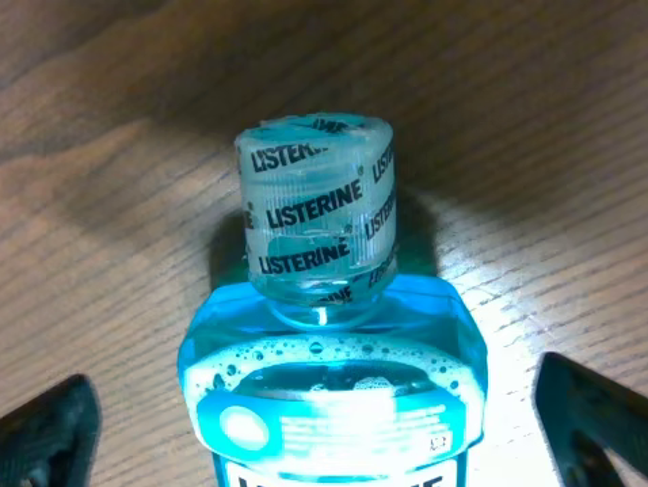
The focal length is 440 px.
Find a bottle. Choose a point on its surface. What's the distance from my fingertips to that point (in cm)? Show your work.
Where the fingertips would meet: pixel (301, 404), depth ≈ 9.5 cm
Bottle: pixel (331, 361), depth ≈ 9.0 cm
Ahead = object depth - fingertip depth = 9.0 - 9.5 = -0.5 cm
Right of the fingertips ≈ 0.6 cm
Down from the fingertips ≈ -1.0 cm
Total distance = √(ahead² + right² + down²) = √((-0.5)² + 0.6² + (-1.0)²) = 1.3 cm
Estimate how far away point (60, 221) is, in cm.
12.3
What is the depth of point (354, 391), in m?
0.09
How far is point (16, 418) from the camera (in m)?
0.07
